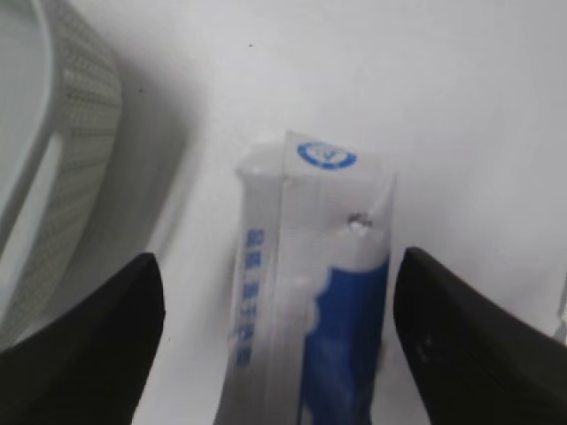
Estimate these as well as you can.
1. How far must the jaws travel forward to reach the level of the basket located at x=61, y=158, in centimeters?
Looks like 2.1 cm.
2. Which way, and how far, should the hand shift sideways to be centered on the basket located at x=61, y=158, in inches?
2.5 in left, roughly.
